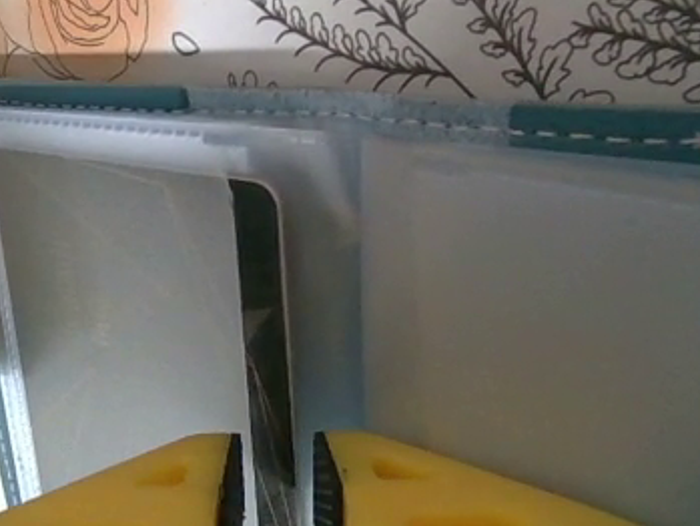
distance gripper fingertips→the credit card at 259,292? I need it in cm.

2.2 cm.

